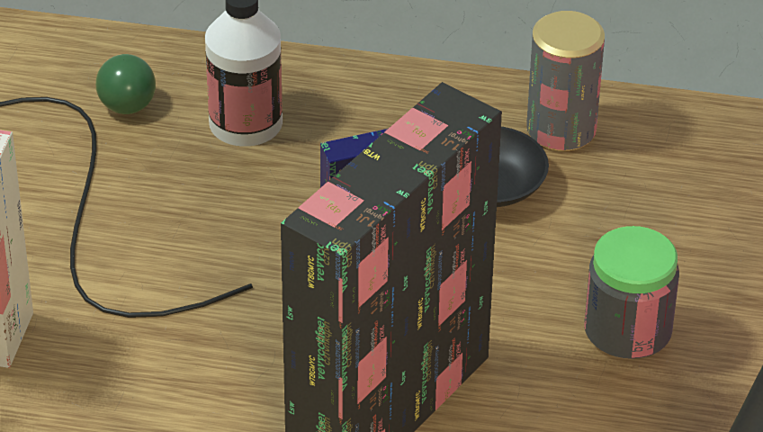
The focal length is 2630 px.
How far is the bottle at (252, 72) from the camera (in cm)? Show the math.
Real size ≈ 6.8 cm
Edges: (206, 73), (280, 72)
Apparent size = √((280 − 206)² + (73 − 72)²) = 74 px
Distance = focal length × real size / apparent size = 2630 × 6.8 / 74 = 241.7 cm
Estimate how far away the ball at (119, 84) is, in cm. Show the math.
Real size ≈ 5.6 cm
Edges: (95, 84), (155, 84)
Apparent size = 155 − 95 = 60 px
Distance = focal length × real size / apparent size = 2630 × 5.6 / 60 = 245.5 cm
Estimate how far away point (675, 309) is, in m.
2.315
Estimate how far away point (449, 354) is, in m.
2.196
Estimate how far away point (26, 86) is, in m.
2.524
